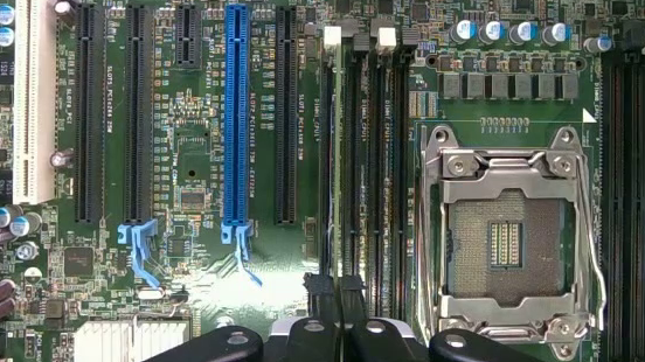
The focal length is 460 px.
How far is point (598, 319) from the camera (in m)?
0.20
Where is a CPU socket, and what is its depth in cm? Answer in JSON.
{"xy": [508, 250], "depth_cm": 19.9}
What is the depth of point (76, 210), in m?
0.19
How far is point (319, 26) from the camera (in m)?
0.20
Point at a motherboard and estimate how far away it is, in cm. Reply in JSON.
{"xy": [241, 106], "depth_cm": 19.3}
